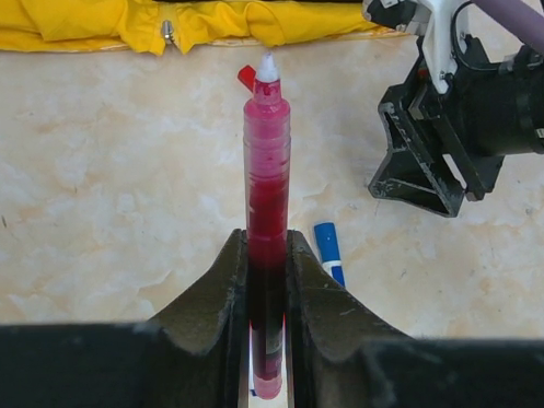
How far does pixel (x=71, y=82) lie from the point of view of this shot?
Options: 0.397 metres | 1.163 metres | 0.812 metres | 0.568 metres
0.397 metres
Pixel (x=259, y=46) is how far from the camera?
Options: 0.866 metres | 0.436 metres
0.436 metres
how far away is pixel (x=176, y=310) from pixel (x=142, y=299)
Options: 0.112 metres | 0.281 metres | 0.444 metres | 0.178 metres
0.281 metres
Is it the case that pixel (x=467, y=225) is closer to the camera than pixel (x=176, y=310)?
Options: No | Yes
No
